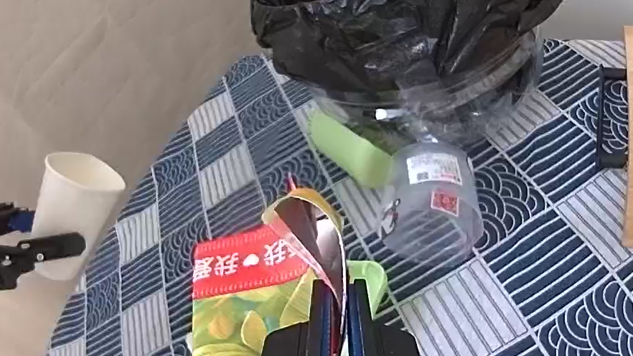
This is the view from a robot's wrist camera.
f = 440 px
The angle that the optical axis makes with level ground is 42°.
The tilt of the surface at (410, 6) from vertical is 0°.
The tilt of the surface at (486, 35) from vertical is 5°.
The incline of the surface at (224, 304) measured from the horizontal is 14°.
